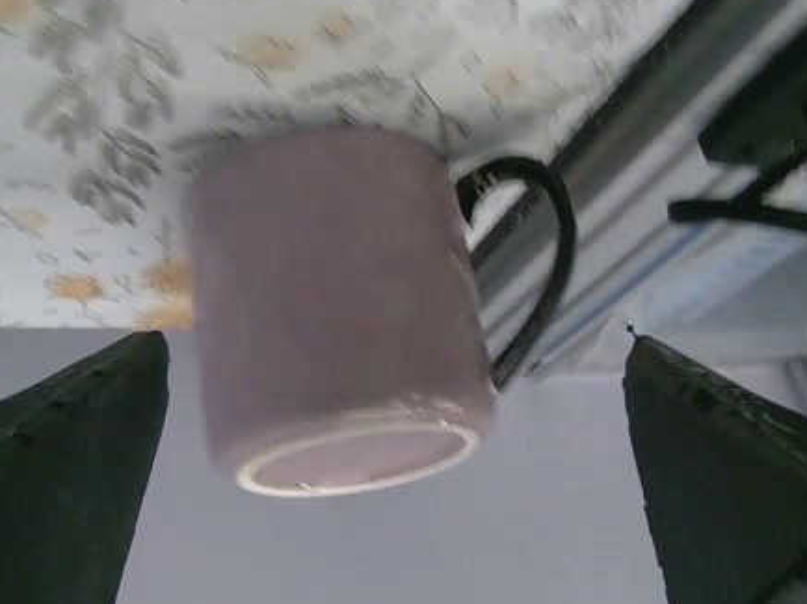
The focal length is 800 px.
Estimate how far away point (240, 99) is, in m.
0.215
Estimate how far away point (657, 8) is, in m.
0.213
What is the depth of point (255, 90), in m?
0.213
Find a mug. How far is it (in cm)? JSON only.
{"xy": [352, 381], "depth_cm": 20.1}
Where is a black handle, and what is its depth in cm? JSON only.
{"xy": [512, 168], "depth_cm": 24.3}
